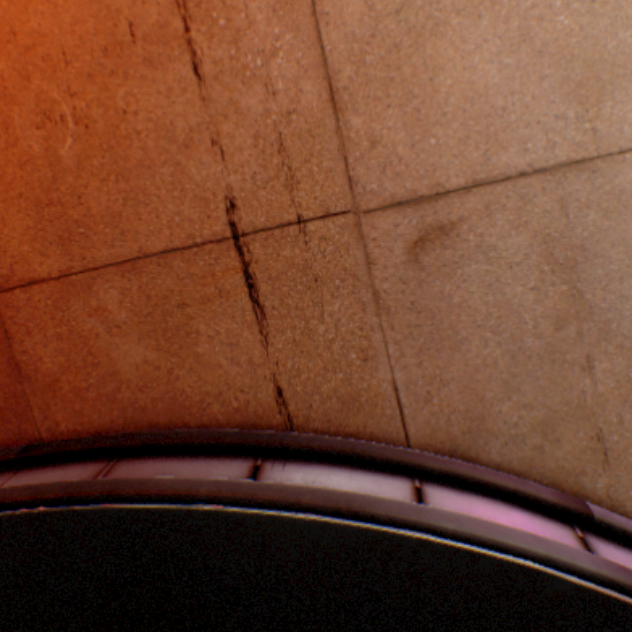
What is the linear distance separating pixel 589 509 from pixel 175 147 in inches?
75.2

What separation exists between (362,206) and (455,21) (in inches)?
26.4

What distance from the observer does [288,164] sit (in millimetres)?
1793

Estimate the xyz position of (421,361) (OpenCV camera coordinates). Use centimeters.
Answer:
(39, 16, 195)

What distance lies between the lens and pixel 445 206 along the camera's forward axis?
1.78m

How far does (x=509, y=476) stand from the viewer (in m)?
1.90

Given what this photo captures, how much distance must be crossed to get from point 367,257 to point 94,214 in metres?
1.04

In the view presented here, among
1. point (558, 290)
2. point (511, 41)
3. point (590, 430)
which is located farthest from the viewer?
point (590, 430)

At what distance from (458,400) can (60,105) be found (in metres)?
1.83

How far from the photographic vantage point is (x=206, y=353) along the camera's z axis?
6.65 ft

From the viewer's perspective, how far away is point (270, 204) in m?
1.84

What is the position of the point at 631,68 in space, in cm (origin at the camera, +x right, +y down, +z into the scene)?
(101, -80, 161)

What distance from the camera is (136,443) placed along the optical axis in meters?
1.94

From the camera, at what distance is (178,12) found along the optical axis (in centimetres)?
168

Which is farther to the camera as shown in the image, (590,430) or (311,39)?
(590,430)

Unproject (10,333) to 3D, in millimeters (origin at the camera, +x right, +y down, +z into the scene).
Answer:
(-1242, 66, 2088)

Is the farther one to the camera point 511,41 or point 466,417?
point 466,417

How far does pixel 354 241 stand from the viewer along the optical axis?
72.8 inches

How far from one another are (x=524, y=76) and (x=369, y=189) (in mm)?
620

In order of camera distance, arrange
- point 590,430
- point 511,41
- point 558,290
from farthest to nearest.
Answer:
1. point 590,430
2. point 558,290
3. point 511,41

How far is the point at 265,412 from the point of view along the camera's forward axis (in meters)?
2.07

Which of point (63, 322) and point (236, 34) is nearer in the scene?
point (236, 34)

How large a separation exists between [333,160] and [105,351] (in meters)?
1.17
